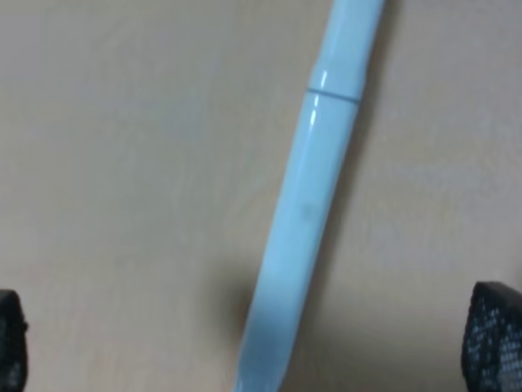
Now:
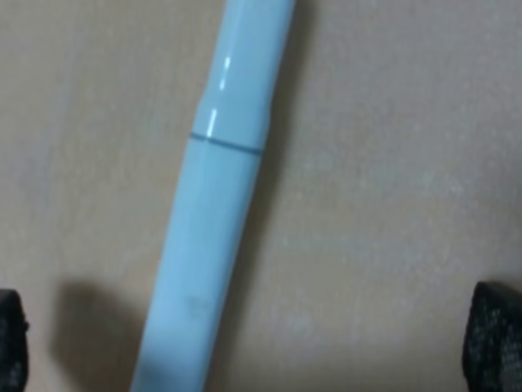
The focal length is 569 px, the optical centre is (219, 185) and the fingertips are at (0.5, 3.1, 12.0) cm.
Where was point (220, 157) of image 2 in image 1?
[328, 105]
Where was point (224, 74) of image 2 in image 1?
[333, 44]
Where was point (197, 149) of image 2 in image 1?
[312, 100]
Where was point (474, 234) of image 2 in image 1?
out of view
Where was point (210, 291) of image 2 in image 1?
[319, 201]
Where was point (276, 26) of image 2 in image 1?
[372, 10]
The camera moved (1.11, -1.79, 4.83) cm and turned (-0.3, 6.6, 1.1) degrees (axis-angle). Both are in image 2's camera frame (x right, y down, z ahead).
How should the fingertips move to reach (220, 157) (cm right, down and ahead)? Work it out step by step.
Match in image 1: (328, 105)
Lens distortion: small
Corrected for the turn = (328, 105) rotated by (0.3, -6.6, -1.1) degrees = (260, 102)
Disparity in y = 102 - 157 = -55 px
Pixels from centre = 102 - 185 = -83 px
Depth = (focal length · move down - pixels from centre · move ahead) / disparity = (569 · (-1.79) - (-83) · 4.83) / (-55) = (-1018.51 - (-400.89)) / (-55) = -617.62 / (-55) = 11.2 cm
Right of the camera = (x - centre x) · depth / focal length = (220 - 219) · 11.2 / 569 = 0.0 cm
Down from the camera = (y - centre y) · depth / focal length = (157 - 185) · 11.2 / 569 = -0.6 cm
From the fingertips = (right, down, depth) - fingertips = (0.0, -0.6, 11.2) - (0.5, 3.1, 12.0) = (-0.5, -3.7, -0.8) cm
Between the fingers? no
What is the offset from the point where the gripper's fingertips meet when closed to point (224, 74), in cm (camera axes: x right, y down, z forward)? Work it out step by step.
Match in image 1: (333, 44)
Lens distortion: small
Corrected for the turn = (333, 44) rotated by (0.3, -6.6, -1.1) degrees = (263, 42)
Disparity in x = 263 - 224 = 39 px
Pixels from centre = 263 - 219 = 44 px
Depth = (focal length · move right - pixels from centre · move ahead) / disparity = (569 · 1.11 - 44 · 4.83) / 39 = (631.59 - 212.52) / 39 = 419.07 / 39 = 10.7 cm
Right of the camera = (x - centre x) · depth / focal length = (224 - 219) · 10.7 / 569 = 0.1 cm
Down from the camera = (y - centre y) · depth / focal length = (74 - 185) · 10.7 / 569 = -2.1 cm
From the fingertips = (right, down, depth) - fingertips = (0.1, -2.1, 10.7) - (0.5, 3.1, 12.0) = (-0.4, -5.2, -1.3) cm
Between the fingers? no
